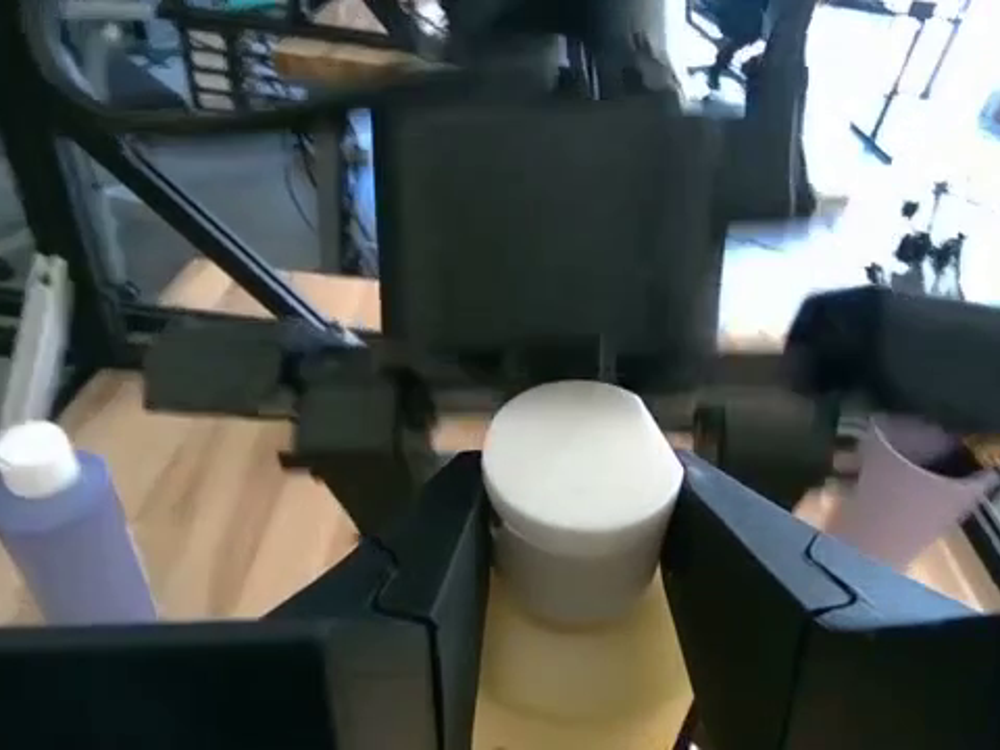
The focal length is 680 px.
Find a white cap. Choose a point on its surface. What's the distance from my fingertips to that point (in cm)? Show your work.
Where the fingertips would meet: at (587, 483), depth ≈ 10.9 cm
White cap: at (32, 455), depth ≈ 28.9 cm
Ahead = object depth - fingertip depth = 28.9 - 10.9 = 18.0 cm
Right of the fingertips ≈ -22.2 cm
Down from the fingertips ≈ 1.9 cm
Distance = √(ahead² + right² + down²) = √(18.0² + (-22.2)² + 1.9²) = 28.6 cm
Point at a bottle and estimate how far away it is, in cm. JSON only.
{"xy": [51, 498], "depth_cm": 29.9}
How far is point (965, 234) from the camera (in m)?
2.338
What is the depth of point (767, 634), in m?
0.071
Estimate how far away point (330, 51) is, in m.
1.422
